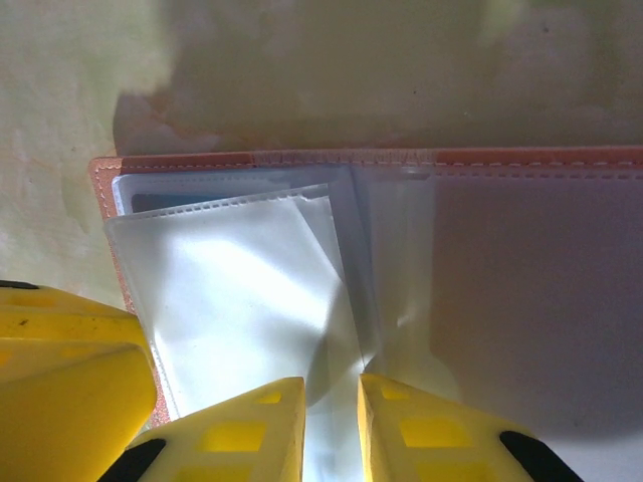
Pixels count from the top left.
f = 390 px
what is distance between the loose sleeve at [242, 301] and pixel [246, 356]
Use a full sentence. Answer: The loose sleeve at [242, 301] and pixel [246, 356] sit about 1.9 cm from each other.
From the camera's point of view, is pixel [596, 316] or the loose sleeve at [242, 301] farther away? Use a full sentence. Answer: Of the pair the loose sleeve at [242, 301] and pixel [596, 316], the one farther out is the loose sleeve at [242, 301].
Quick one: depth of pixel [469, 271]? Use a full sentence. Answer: The distance from the camera to pixel [469, 271] is 8.1 cm.
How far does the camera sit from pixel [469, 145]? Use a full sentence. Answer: Measured from the camera, pixel [469, 145] is 7.5 cm away.
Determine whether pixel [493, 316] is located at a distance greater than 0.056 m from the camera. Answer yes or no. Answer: yes
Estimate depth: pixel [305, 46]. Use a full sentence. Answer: Along the camera's viewing axis, pixel [305, 46] is 8.3 cm out.
